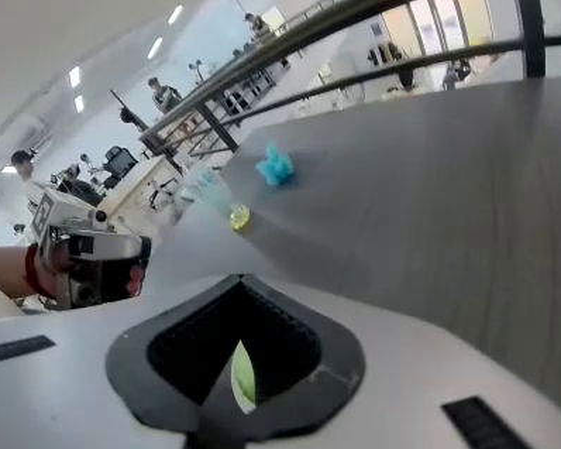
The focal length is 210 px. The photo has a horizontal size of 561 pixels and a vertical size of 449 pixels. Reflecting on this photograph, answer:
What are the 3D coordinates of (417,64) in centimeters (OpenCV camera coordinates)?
(39.6, -40.0, 43.6)

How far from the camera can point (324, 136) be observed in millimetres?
568

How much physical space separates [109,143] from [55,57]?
1.775 meters

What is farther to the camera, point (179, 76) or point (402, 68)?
point (179, 76)

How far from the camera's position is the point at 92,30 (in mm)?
1480

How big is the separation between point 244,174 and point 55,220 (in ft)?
1.822

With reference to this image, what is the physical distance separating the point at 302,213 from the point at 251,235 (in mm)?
126

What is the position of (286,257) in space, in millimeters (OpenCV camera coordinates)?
(12, 61, 402)

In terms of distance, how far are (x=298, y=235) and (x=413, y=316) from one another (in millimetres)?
235

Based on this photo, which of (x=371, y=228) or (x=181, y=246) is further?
(x=181, y=246)

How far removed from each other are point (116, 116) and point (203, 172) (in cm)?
419.3

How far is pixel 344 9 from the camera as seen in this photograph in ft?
1.221

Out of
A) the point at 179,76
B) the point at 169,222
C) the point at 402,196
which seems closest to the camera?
the point at 402,196

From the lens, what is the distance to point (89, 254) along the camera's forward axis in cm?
17.4

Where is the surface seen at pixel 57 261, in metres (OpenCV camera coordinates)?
(-0.252, 0.060, 0.170)

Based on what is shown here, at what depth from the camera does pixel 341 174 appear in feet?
1.479

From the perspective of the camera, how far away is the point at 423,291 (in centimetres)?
26.3

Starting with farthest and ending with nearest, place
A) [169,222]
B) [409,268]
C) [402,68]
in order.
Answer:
[169,222], [402,68], [409,268]

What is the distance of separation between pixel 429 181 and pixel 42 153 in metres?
5.148

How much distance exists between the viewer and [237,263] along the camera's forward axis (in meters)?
0.453

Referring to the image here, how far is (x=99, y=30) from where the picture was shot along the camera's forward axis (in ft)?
5.179

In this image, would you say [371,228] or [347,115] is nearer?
[371,228]

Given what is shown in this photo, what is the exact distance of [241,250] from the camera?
0.469 metres
